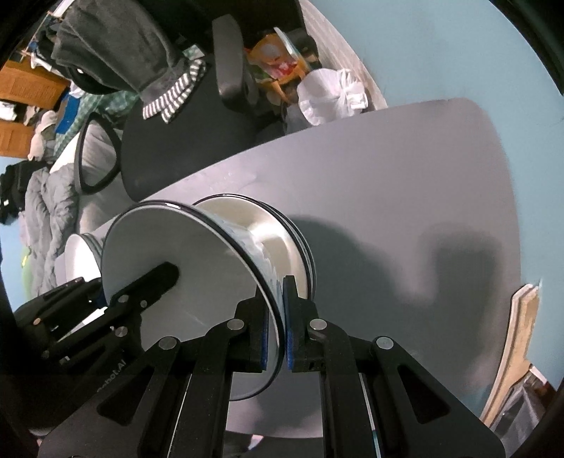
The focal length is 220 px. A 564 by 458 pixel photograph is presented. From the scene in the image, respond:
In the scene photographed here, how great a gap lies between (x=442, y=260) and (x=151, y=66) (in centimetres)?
74.3

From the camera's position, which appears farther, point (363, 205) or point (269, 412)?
point (269, 412)

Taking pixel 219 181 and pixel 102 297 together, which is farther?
pixel 219 181

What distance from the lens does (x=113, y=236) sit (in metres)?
0.09

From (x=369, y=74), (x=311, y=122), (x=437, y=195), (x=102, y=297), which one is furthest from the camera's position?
(x=311, y=122)

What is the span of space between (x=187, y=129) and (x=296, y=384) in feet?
1.82

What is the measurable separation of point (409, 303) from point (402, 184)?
11.0 cm

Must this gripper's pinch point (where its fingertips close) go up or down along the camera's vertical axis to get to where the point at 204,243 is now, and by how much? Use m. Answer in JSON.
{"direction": "up", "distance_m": 0.026}

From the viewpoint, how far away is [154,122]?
19.80 inches

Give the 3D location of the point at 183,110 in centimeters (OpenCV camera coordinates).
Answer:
(-23.4, -30.9, 47.4)

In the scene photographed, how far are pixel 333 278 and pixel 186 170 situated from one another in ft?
1.42

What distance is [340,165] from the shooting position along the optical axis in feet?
0.59

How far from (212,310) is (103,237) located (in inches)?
10.56

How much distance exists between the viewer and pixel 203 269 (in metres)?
0.14

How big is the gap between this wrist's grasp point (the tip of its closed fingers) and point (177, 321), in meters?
0.08

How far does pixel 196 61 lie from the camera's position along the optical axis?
42.0cm

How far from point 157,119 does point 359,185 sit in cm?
58.5

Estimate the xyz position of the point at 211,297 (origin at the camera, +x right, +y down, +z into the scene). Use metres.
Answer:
(-0.042, 0.047, 0.138)

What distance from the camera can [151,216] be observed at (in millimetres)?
101

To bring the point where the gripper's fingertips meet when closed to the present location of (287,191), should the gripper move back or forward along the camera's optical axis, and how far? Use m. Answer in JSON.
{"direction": "forward", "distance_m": 0.064}

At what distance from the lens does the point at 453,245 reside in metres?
0.15

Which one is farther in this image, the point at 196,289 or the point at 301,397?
the point at 301,397

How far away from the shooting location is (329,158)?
18.2 centimetres

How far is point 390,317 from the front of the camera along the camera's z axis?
17.0 cm

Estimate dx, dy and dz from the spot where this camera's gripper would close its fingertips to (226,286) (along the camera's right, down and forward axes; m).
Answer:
(-0.032, 0.002, 0.009)

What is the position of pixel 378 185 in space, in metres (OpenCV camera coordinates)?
(0.091, -0.037, 0.171)

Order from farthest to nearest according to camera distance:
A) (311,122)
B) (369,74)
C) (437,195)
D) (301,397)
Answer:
(311,122) → (369,74) → (301,397) → (437,195)
